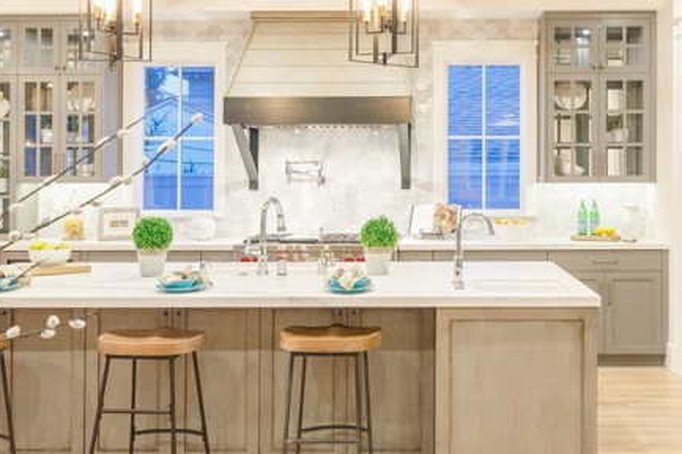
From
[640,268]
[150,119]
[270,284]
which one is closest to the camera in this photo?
[270,284]

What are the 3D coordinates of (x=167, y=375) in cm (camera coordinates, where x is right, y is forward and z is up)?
(-78, 344, -67)

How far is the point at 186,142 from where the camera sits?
21.1 feet

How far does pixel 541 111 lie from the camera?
5727mm

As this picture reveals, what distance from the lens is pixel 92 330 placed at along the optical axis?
347 cm

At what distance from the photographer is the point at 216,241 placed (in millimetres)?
5840

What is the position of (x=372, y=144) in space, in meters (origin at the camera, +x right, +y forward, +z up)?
(0.27, 6.16, 0.70)

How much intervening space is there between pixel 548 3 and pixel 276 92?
2227mm

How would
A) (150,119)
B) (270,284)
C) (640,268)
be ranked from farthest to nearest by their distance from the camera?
(150,119), (640,268), (270,284)

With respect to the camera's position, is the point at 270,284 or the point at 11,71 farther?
the point at 11,71

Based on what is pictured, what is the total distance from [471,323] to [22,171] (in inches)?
173

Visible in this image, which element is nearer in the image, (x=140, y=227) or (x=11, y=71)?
(x=140, y=227)

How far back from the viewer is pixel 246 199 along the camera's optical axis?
6.29 m

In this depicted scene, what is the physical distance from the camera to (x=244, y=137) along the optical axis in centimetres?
577

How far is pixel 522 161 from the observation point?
6.11 metres

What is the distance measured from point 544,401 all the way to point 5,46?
5119mm

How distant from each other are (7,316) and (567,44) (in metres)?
4.35

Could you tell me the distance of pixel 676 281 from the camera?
530 centimetres

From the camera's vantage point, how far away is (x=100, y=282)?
11.4 feet

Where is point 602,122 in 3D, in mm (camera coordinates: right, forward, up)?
(2050, 5615, 820)

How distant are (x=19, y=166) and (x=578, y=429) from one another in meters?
4.87

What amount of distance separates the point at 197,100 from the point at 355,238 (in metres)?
1.99
